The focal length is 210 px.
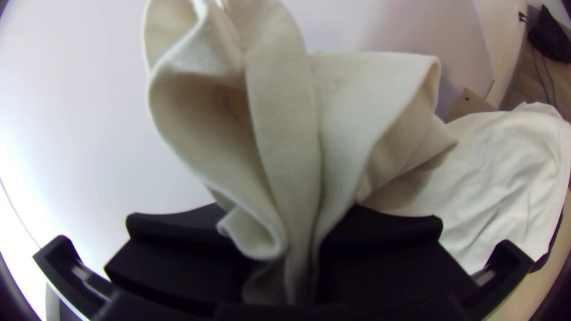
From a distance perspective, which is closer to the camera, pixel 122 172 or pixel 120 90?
pixel 120 90

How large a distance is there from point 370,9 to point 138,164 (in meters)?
0.467

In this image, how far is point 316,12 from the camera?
241 mm

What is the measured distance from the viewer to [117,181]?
29.7cm

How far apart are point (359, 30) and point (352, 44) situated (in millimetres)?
26

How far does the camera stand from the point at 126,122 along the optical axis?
249mm

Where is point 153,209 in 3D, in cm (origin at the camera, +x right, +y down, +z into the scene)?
(-29.2, 16.1, 35.9)

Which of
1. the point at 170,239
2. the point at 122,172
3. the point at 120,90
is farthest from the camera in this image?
the point at 122,172

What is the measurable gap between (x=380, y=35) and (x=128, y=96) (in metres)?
0.393

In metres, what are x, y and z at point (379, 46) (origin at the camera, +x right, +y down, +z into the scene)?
(0.145, -0.140, 0.273)

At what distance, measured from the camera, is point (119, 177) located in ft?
0.966

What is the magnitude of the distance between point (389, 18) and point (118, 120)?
0.461 meters

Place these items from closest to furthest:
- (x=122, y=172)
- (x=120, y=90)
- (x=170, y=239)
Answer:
(x=170, y=239) → (x=120, y=90) → (x=122, y=172)

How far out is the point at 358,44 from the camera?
10.66 inches

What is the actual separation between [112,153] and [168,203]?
15.5 cm

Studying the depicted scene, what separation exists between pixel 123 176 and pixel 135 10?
0.296 meters

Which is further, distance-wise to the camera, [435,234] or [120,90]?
[120,90]

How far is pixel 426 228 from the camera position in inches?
1.61

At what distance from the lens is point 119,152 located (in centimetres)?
26.9

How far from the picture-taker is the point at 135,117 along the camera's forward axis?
25.0 centimetres

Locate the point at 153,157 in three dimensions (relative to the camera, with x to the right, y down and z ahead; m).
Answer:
(-0.228, 0.037, 0.296)

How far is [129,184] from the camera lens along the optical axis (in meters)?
0.309
